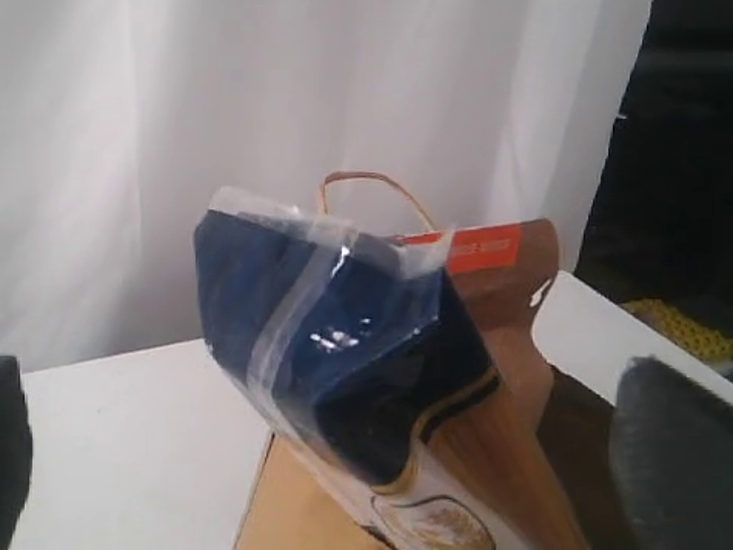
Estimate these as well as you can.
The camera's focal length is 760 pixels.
From the viewpoint of this photo, the point at <692, 167> is 111.9 in away.
Of the point at <76, 404> and the point at <612, 60>, the shallower in depth is the point at <76, 404>.
The distance from the point at <270, 473> to the point at <612, 60> is 35.9 in.
The real-world distance between the point at <461, 516> and the point at <0, 376> is approximately 5.2 in.
Straight-line distance, the point at <596, 358> to the point at <76, 404>: 22.6 in.
Looking through the camera, the point at <596, 358> is about 35.9 in away.
Between the point at <0, 376> and the point at <461, 516>, the one that comes first in depth is the point at <0, 376>.
The z-distance from the camera to the point at <270, 473> is 11.1 in.
